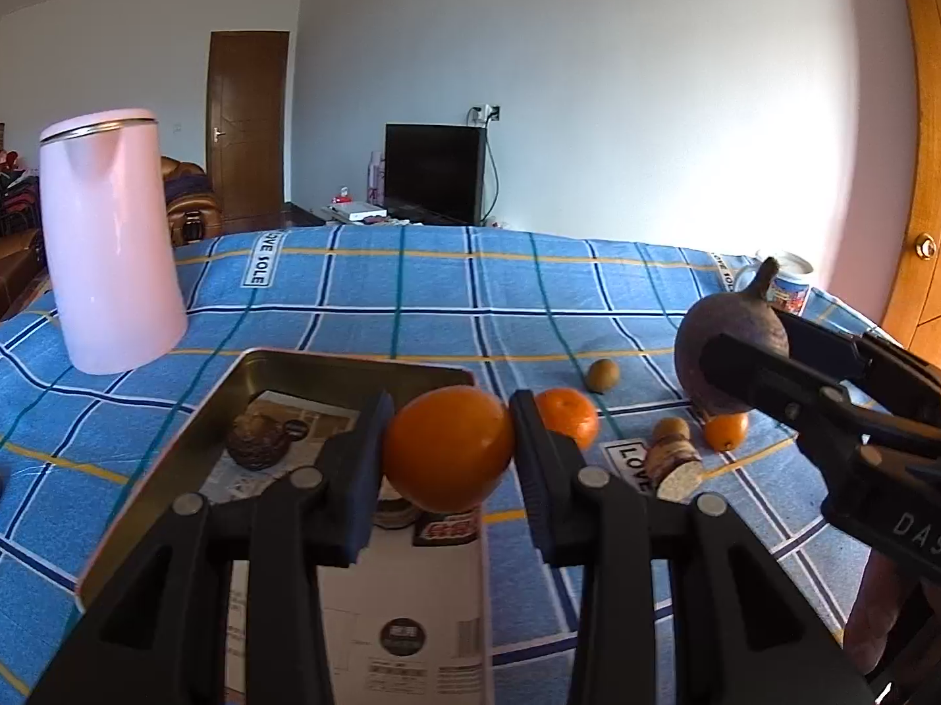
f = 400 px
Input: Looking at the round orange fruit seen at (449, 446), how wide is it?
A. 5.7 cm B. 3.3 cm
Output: B. 3.3 cm
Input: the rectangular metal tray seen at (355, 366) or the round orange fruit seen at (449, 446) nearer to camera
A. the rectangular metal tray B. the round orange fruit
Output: B. the round orange fruit
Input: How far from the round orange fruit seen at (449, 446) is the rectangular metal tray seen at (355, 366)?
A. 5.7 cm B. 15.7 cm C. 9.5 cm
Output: B. 15.7 cm
